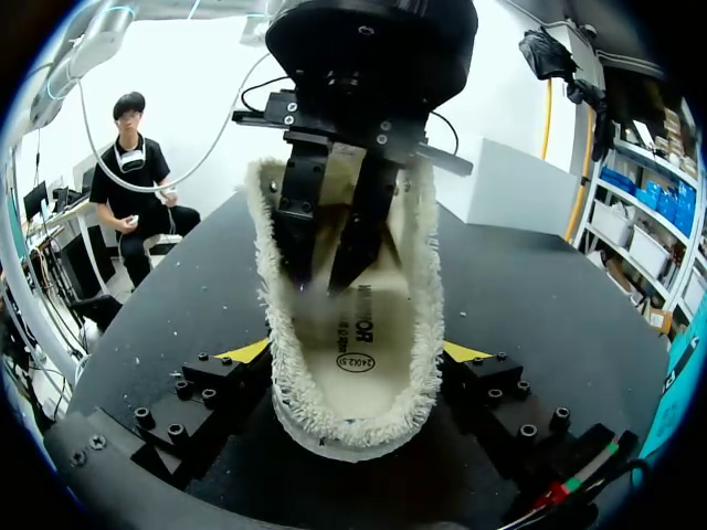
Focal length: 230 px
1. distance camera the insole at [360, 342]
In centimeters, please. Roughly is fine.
approximately 11 cm
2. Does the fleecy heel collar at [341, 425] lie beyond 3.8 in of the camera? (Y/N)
N
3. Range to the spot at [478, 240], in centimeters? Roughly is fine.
approximately 29 cm
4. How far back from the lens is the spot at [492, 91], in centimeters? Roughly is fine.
approximately 110 cm
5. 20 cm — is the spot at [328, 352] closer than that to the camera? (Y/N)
Y
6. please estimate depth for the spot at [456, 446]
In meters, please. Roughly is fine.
approximately 0.08 m
